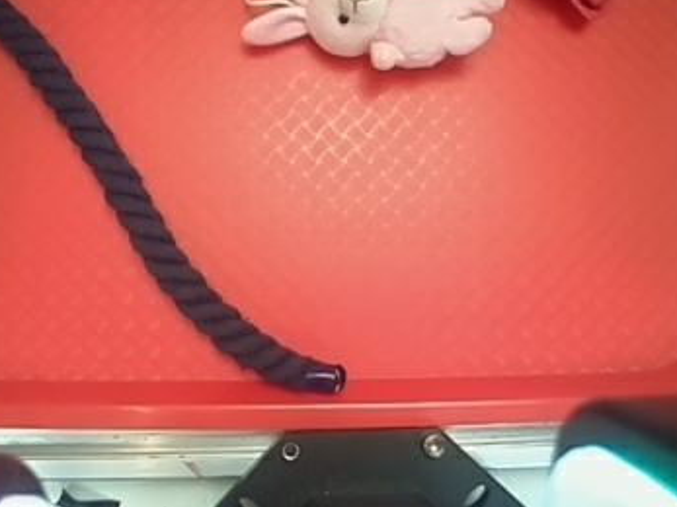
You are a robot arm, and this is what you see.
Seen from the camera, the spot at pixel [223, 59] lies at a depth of 29 centimeters.
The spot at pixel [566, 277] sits 29 centimeters from the camera.
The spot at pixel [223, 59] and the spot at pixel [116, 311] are 12 centimeters apart.
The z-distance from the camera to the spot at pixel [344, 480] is 26 centimeters.
